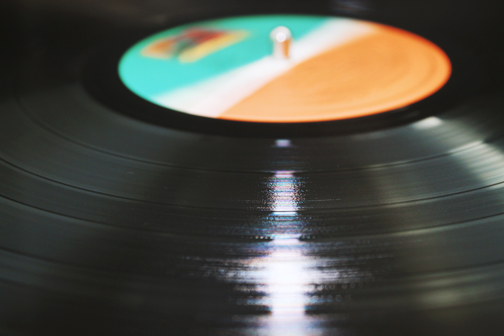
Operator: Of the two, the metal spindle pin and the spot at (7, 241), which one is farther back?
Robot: the metal spindle pin
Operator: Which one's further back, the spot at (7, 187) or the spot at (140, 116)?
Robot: the spot at (140, 116)
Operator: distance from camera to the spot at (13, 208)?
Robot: 16.3 cm
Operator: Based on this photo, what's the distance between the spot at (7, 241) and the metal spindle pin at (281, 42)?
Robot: 11.1 cm
